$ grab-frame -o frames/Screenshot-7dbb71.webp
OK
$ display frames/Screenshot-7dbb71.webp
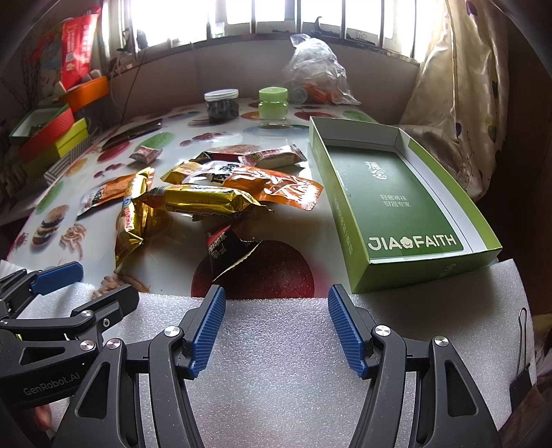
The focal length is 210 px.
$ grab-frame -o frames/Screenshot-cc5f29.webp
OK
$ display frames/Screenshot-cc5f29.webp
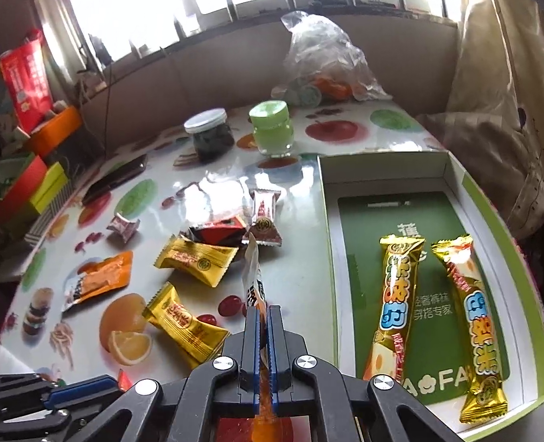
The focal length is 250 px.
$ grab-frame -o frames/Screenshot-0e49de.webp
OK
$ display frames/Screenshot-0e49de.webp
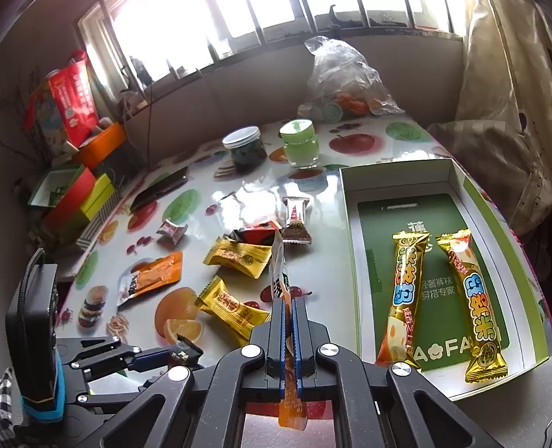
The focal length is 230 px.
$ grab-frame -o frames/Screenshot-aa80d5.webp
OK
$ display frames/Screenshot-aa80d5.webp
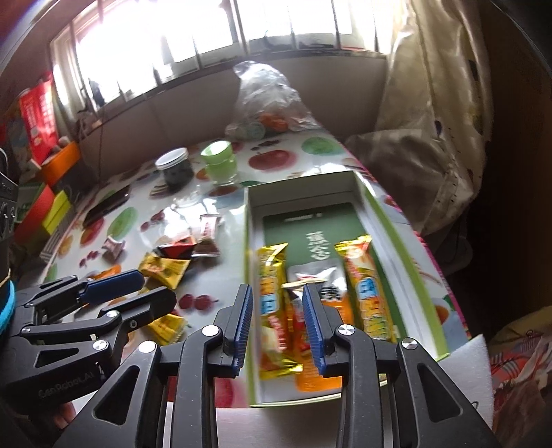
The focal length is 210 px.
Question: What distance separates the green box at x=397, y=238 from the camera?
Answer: 7.1in

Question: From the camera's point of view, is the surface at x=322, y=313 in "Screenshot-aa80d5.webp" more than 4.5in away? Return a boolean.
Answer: False

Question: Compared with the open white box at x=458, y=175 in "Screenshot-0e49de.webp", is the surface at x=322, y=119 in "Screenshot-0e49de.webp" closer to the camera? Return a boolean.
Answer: False

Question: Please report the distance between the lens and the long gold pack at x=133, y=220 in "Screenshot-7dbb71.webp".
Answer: 6.0in

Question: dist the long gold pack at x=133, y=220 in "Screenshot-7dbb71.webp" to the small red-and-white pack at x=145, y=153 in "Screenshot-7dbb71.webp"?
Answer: 6.5in

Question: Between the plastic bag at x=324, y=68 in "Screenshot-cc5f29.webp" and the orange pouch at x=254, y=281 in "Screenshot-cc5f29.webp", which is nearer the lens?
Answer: The orange pouch

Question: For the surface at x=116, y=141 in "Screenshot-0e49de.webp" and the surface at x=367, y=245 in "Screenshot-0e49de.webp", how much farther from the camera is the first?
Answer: 15.1in

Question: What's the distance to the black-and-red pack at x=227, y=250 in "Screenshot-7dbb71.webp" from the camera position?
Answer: 5.0in

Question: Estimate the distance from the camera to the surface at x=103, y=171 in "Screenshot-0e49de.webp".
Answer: 22.3in

